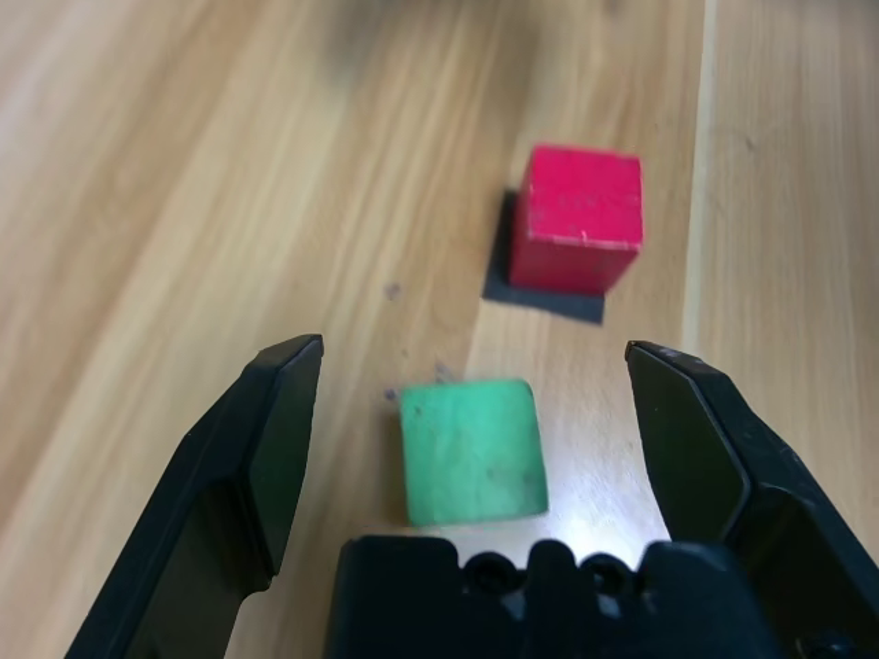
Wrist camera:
What would you say the width of the green block is in centimetres? Digits only. 3.9
